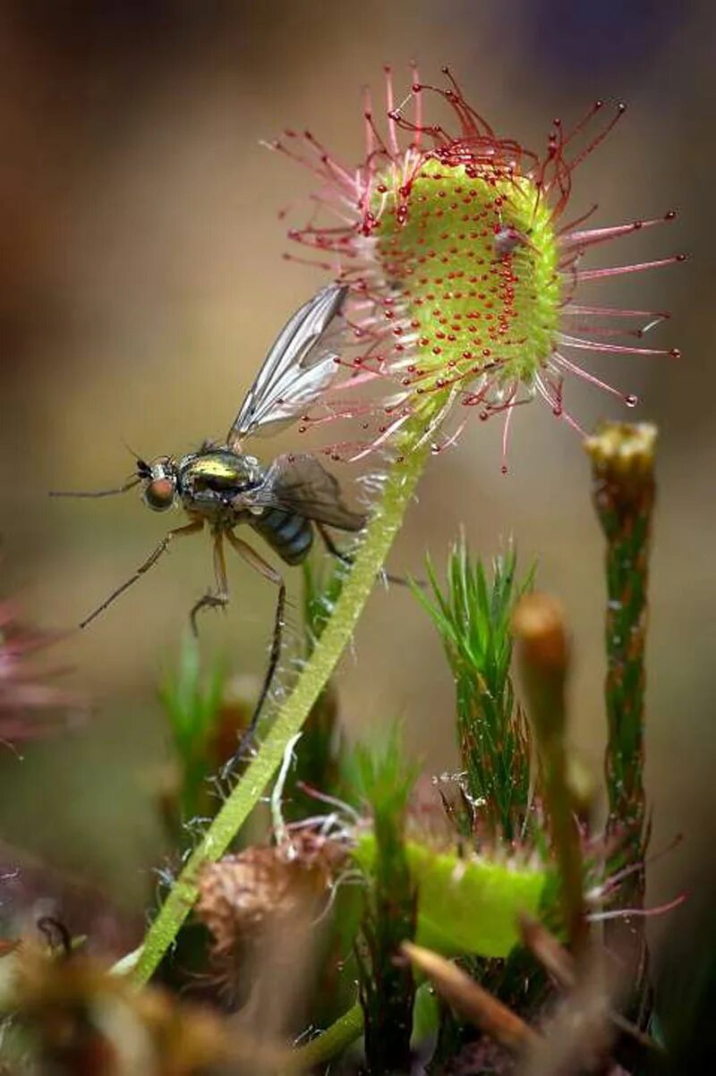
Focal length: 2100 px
So how far away from us is the second sundew stalk seen at column 292, row 705 in this picture? Roughly is fine.
Answer: Along the camera's viewing axis, the second sundew stalk seen at column 292, row 705 is 43 mm out.
need distance the green sundew leaf seen at column 465, row 897 to the second sundew stalk seen at column 292, row 705
Roughly is fine.
Answer: In the real scene, the green sundew leaf seen at column 465, row 897 and the second sundew stalk seen at column 292, row 705 are separated by 6 mm, point to point.
distance the fly seen at column 251, row 481 and the green plant stem seen at column 624, row 660
Roughly is fine.
Answer: The fly seen at column 251, row 481 and the green plant stem seen at column 624, row 660 sit about 11 mm from each other.
Estimate how far from the lens the fly seen at column 251, row 481 is. Roughly is fine.
Answer: Looking through the camera, the fly seen at column 251, row 481 is about 48 mm away.
Depth reading at the green plant stem seen at column 624, row 660? Roughly is fine.
Answer: The distance between the camera and the green plant stem seen at column 624, row 660 comes out to 40 mm.
What's the range from the camera to the green sundew leaf seen at column 465, row 897? Roughly is fine.
Answer: Seen from the camera, the green sundew leaf seen at column 465, row 897 lies at a depth of 40 mm.
